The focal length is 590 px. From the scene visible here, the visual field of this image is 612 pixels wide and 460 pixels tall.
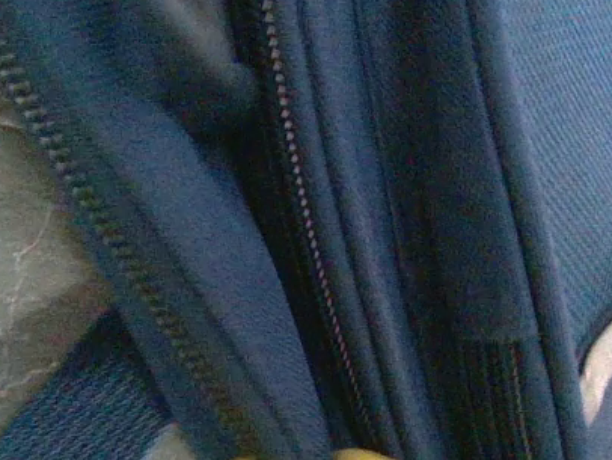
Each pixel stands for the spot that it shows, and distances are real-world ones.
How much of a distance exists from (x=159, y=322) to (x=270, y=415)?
0.023 m

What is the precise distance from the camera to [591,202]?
0.447ft

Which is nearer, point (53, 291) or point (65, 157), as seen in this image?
point (65, 157)

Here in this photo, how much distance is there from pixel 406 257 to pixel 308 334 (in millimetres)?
23

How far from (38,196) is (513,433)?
101mm

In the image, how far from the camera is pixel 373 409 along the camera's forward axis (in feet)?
0.338

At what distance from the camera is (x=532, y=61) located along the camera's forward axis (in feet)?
0.399

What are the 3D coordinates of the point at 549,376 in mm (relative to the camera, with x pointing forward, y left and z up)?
(106, -44, -27)

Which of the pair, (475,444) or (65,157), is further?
(475,444)

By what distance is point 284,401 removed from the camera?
0.085 meters

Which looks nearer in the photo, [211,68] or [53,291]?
[211,68]

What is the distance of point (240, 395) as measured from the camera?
84 millimetres

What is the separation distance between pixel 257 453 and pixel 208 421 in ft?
0.057

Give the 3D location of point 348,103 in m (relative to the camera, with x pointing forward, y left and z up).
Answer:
(0.099, -0.007, 0.021)

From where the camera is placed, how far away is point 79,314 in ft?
0.380

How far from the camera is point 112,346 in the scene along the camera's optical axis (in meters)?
0.114

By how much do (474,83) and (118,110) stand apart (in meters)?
0.056

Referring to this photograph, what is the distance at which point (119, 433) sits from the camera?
0.111m

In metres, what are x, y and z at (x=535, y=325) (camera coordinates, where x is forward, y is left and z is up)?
(0.103, -0.040, -0.017)

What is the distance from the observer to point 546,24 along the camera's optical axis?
0.414 feet
